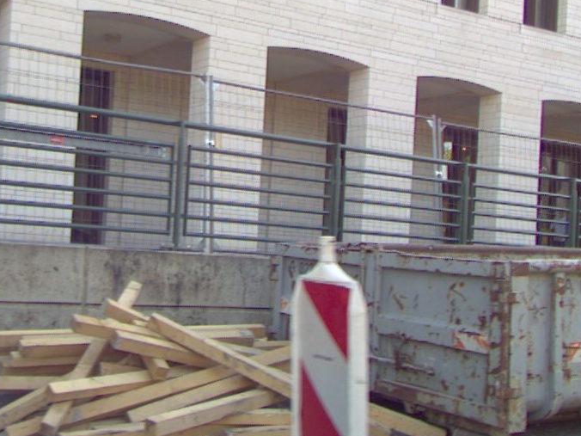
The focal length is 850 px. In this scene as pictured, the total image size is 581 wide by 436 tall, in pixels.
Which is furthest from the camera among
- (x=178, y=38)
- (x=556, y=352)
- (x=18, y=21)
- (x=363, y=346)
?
(x=178, y=38)

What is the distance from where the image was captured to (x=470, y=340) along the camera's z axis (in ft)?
19.6

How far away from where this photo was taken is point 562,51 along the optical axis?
2024 centimetres

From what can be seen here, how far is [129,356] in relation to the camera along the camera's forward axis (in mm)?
6356

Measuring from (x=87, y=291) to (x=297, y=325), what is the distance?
476cm

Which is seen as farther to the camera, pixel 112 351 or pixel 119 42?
pixel 119 42

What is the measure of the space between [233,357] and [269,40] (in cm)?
1001

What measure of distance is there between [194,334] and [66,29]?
794cm

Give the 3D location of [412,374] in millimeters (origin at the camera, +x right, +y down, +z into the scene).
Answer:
(820, 1066, 6350)

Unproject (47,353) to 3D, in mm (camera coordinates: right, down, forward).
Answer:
(-1848, 1011, 6282)

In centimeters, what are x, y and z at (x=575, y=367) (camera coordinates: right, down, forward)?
(189, 99, 644)

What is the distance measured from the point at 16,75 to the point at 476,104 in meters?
10.6

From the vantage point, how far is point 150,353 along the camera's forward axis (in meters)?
6.19

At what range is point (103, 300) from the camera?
622 centimetres

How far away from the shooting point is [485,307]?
19.2 ft

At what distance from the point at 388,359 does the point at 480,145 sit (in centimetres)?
1333

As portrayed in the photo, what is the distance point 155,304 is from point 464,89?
13421 millimetres

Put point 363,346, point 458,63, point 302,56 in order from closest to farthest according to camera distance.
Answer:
1. point 363,346
2. point 302,56
3. point 458,63

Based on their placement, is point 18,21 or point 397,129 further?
point 397,129

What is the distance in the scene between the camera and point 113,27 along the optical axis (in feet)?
49.2

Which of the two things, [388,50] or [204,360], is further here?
[388,50]

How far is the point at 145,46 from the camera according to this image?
16.1 meters

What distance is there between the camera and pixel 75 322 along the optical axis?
19.5ft
